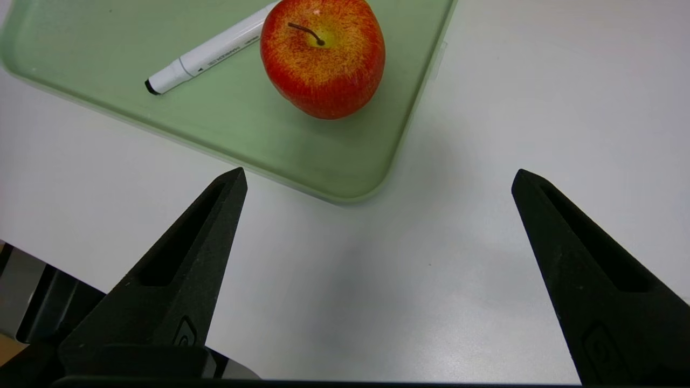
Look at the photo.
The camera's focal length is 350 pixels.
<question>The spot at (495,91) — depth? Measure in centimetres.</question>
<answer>Its depth is about 25.1 cm.</answer>
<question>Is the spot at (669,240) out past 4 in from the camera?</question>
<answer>Yes.</answer>
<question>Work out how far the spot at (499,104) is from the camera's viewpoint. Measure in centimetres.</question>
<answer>Somewhere near 24.9 cm.</answer>
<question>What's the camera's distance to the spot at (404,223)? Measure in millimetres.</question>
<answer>Roughly 253 mm.</answer>
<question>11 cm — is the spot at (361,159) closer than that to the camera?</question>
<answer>No.</answer>
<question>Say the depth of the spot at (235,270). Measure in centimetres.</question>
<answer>Approximately 27.3 cm.</answer>
